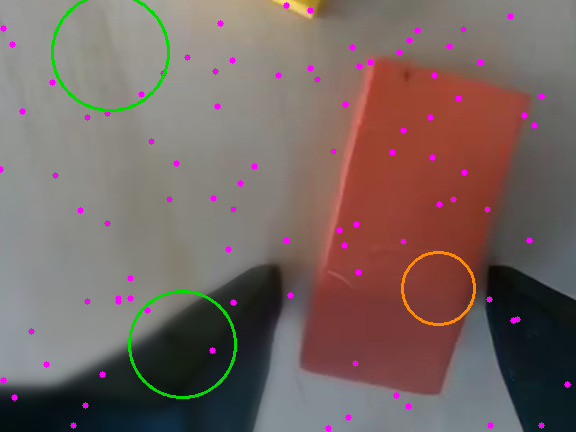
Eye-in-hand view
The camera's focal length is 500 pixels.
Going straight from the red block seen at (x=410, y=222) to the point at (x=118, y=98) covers 6.1 centimetres.
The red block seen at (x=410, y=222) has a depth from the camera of 8.8 centimetres.
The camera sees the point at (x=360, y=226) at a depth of 9.0 centimetres.
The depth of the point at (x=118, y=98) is 10.0 centimetres.
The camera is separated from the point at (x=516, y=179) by 9.7 centimetres.
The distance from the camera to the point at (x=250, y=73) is 9.7 centimetres.
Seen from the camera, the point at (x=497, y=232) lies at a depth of 10.0 centimetres.
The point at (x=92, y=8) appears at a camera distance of 9.7 centimetres.
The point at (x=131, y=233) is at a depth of 10.8 centimetres.
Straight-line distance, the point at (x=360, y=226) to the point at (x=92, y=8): 6.4 centimetres.
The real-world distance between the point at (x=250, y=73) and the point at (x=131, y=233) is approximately 4.1 centimetres.
